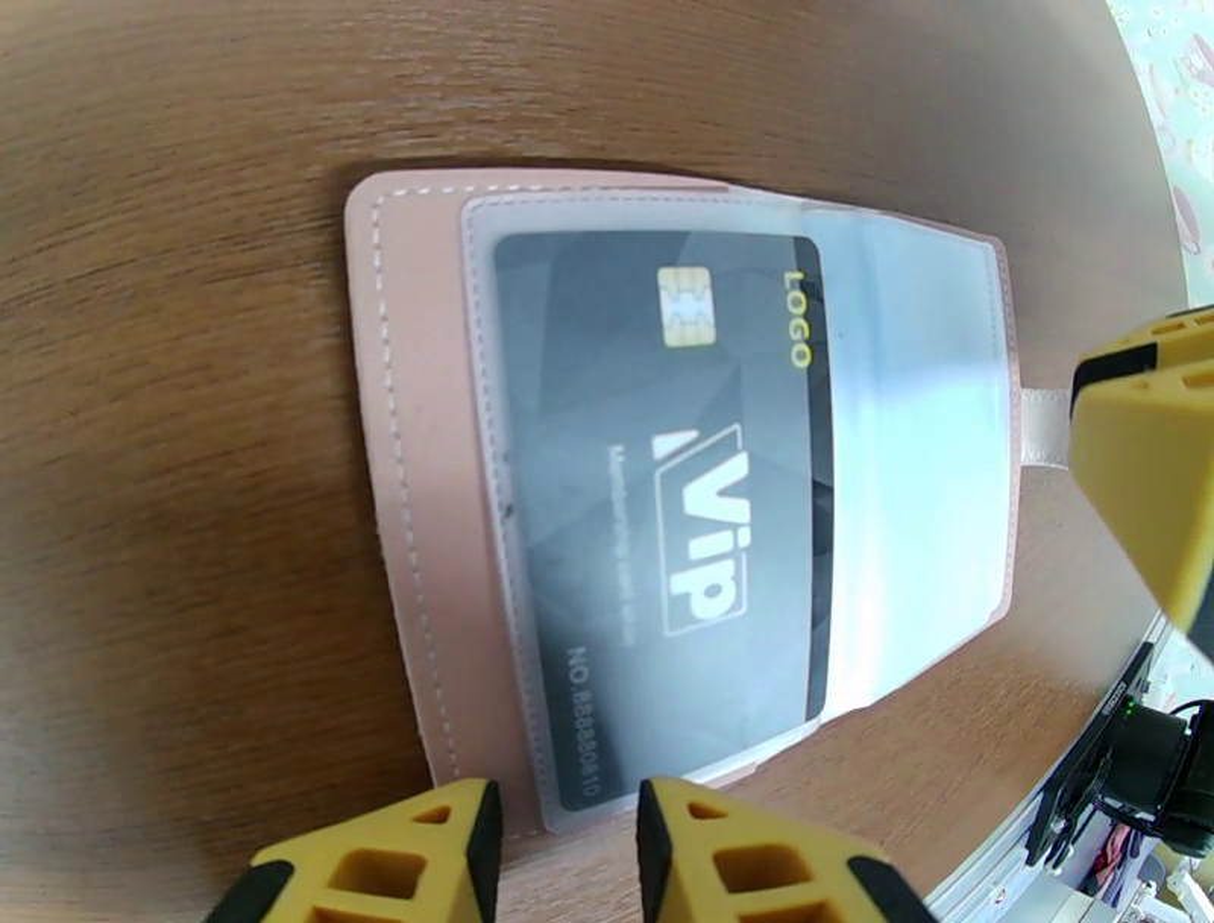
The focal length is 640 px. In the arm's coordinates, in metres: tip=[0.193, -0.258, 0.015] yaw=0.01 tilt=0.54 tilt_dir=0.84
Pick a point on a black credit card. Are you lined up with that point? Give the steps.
Black credit card: pixel (668, 363)
Where the gripper would land: (586, 782)
Error right in the image ~ 0.012 m
Error up in the image ~ 0.065 m
Image right, in the arm's axes = (cos(yaw), sin(yaw)) = (cos(0.01), sin(0.01)) = (1.000, 0.010)
Image up, in the arm's axes = (-sin(yaw), cos(yaw)) = (-0.010, 1.000)
Move = error right * image right + error up * image up = 0.012 * (1.000, 0.010) + 0.065 * (-0.010, 1.000) = (0.011, 0.065) m
New position = tip + move = (0.193, -0.258) + (0.011, 0.065) = (0.204, -0.193) m
Length of the move = sqrt(0.011**2 + 0.065**2) = 0.066 m
Lined up (within 0.02 m)? 0.066 >= 0.02, so no
